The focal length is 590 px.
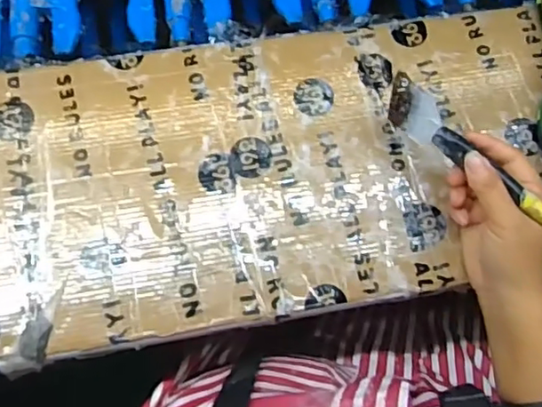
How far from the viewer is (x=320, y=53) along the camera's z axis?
50.2 centimetres

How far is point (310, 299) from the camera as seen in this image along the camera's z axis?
46.3cm

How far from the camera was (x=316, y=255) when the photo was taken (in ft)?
1.543

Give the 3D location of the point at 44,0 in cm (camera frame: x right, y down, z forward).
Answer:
(-21.3, -19.3, 55.3)

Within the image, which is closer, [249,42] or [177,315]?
[177,315]

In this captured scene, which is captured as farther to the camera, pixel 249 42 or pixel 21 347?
pixel 249 42

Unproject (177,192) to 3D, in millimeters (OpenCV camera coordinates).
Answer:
(-74, -10, 477)

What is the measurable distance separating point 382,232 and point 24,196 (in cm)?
28.4

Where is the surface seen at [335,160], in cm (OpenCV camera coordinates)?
(5.4, -3.6, 48.5)

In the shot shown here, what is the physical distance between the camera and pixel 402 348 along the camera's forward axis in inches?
25.04

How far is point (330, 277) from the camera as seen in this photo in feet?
1.532

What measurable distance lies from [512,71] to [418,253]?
0.616ft

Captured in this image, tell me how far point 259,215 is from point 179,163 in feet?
0.252

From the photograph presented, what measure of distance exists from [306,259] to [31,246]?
21.1 cm

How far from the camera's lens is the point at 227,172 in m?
0.482

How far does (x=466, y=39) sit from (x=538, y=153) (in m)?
0.120

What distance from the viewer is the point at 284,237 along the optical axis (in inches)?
18.59

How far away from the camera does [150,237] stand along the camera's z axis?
1.546 ft

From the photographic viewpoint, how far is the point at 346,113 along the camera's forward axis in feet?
1.616

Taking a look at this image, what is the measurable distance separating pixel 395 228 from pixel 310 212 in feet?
0.230
